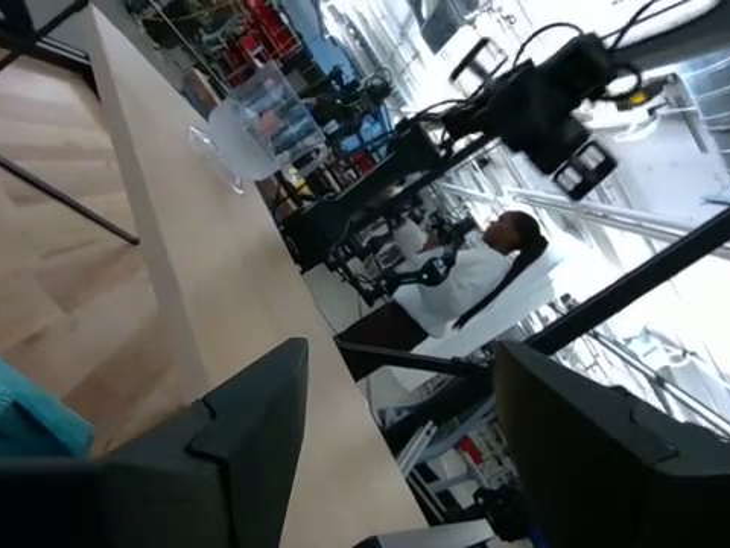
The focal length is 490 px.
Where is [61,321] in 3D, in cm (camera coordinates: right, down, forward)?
(-21.4, 3.4, 34.4)

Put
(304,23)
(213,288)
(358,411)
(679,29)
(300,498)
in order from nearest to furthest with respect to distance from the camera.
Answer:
1. (300,498)
2. (213,288)
3. (358,411)
4. (679,29)
5. (304,23)

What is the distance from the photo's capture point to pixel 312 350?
32.1 centimetres

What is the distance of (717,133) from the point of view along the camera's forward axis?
222.2cm

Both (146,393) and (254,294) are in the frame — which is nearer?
(254,294)

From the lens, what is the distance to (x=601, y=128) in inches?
135.87

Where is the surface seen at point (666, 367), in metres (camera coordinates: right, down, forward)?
(2.507, 0.777, 4.055)

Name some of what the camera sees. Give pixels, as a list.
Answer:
- board (241, 130)

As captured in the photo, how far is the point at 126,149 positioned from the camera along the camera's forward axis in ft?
0.823

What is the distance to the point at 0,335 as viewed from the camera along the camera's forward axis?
28.9 cm

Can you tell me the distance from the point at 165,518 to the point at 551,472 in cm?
5.9

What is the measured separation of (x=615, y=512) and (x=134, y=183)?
238 millimetres

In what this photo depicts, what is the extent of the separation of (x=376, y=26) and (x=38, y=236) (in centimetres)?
469.4

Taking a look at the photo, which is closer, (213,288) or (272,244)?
(213,288)

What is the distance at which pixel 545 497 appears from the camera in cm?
8.0

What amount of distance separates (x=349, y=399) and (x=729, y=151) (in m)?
2.595

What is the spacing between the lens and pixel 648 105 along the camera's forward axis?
3.076 m

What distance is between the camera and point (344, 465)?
0.829 feet
